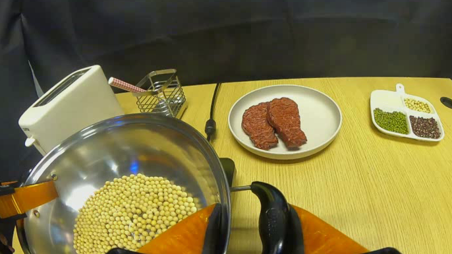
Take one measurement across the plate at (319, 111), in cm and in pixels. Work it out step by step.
Physical span ≈ 20.3 cm
Opposite edges: (228, 122), (341, 122)
Span in the image = 341 − 228 = 113 px
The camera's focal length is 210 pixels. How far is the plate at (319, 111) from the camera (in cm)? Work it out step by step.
Distance from the camera = focal length × physical span ÷ span in the image = 210 × 20.3 ÷ 113 = 37.7 cm
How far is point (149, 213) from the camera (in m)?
0.185
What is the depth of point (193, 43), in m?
0.506
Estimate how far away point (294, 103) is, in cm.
41.0
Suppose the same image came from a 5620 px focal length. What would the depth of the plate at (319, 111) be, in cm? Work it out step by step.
Distance from the camera = focal length × physical span ÷ span in the image = 5620 × 20.3 ÷ 113 = 1009.6 cm
